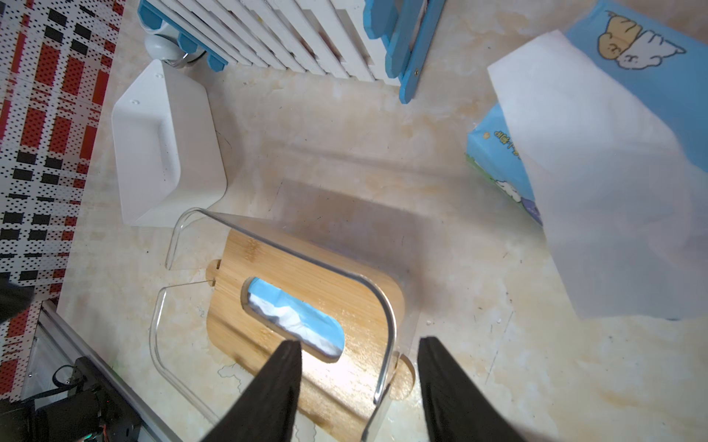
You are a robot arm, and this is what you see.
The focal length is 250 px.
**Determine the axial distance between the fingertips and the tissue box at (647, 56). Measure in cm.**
8.9 cm.

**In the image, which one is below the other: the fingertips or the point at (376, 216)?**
The fingertips.

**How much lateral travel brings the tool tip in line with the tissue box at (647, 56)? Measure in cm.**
Right: 15.0 cm.

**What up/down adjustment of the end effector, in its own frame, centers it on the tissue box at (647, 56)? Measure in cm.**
Up: 10.1 cm.

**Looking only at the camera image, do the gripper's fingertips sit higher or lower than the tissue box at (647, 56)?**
Lower.

